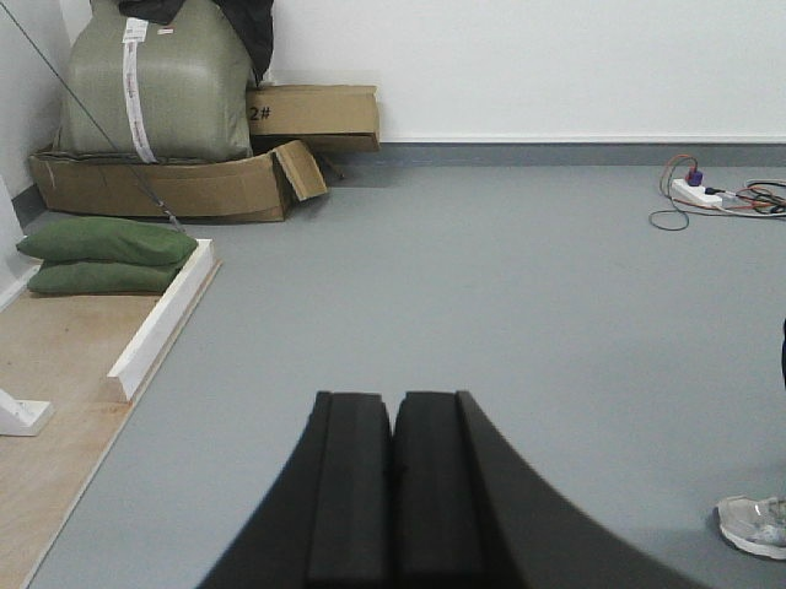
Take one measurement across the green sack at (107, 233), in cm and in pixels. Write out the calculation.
Real size ~ 13.4 cm
Opposite edges: (106, 261), (108, 217)
Size in pixels = sqrt((108 - 106)**2 + (261 - 217)**2) = 44 px
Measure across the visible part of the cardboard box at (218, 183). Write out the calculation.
Real size ~ 101.8 cm
Opposite edges: (41, 191), (323, 179)
Size in pixels = sqrt((323 - 41)**2 + (191 - 179)**2) = 282 px
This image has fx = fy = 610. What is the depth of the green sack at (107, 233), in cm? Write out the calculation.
Distance = focal length * real size / size in pixels = 610 * 13.4 / 44 = 185.8 cm
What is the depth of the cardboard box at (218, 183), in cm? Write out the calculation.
Distance = focal length * real size / size in pixels = 610 * 101.8 / 282 = 220.2 cm
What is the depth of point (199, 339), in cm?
164.1
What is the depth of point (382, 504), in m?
0.101
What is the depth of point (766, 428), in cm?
132.7
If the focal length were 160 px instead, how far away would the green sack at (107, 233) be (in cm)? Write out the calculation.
Distance = focal length * real size / size in pixels = 160 * 13.4 / 44 = 48.7 cm
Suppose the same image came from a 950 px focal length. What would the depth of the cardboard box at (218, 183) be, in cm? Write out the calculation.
Distance = focal length * real size / size in pixels = 950 * 101.8 / 282 = 342.9 cm
